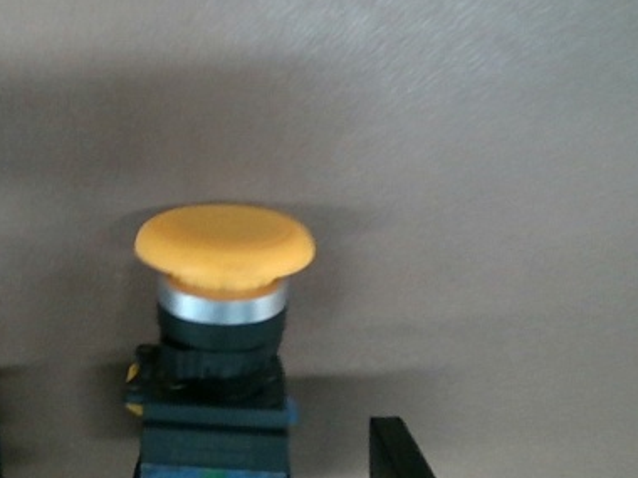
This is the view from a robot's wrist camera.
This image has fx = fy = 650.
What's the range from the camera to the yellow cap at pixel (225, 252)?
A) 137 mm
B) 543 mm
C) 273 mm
A
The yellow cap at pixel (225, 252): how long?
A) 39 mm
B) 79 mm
A
